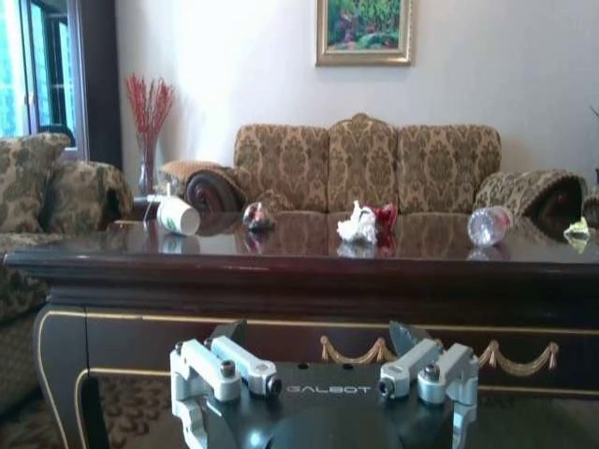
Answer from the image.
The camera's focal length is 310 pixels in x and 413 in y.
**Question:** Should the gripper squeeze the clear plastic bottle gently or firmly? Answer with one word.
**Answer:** Gently

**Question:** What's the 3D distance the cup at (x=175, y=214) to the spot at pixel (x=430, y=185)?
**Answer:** 6.4 ft

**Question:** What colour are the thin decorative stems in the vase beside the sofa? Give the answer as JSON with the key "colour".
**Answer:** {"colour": "red"}

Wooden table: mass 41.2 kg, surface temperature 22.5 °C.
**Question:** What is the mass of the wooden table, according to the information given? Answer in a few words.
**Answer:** 41.2 kg

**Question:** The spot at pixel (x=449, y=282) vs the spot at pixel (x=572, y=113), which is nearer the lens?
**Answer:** the spot at pixel (x=449, y=282)

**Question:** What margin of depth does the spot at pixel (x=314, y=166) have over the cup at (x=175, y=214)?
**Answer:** 5.2 ft

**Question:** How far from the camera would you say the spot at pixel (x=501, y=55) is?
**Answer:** 8.1 ft

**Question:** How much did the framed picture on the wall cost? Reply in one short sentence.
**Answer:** I can't tell what the picture cost from the photo.

